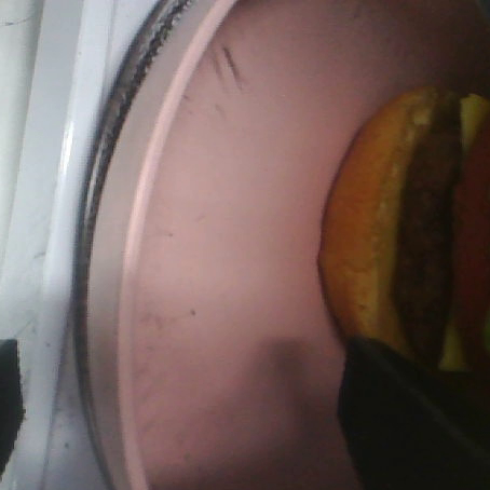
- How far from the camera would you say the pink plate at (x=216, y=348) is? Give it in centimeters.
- Approximately 15.2 cm
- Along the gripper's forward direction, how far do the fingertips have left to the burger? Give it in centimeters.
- Approximately 3.7 cm
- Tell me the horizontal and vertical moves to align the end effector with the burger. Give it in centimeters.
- 6.8 cm right, 1.1 cm up
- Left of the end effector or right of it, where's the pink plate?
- Right
